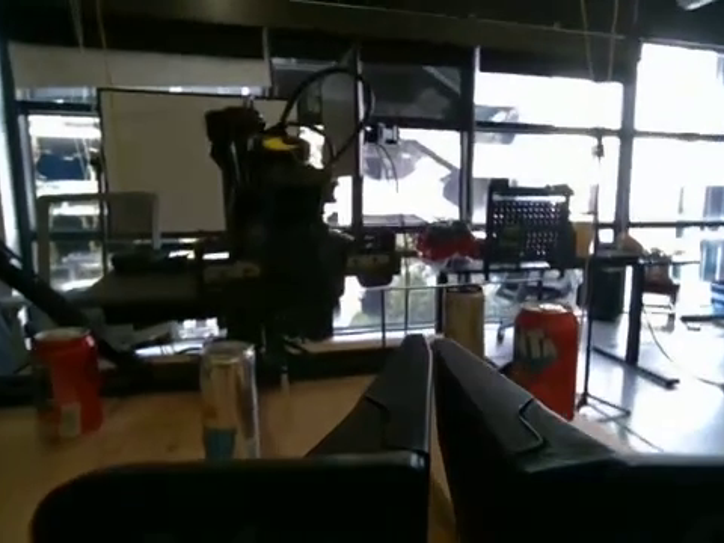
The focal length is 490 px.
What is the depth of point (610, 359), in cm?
345.2
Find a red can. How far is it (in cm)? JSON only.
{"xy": [65, 352], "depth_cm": 54.4}
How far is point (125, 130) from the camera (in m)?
3.240
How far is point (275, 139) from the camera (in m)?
0.500
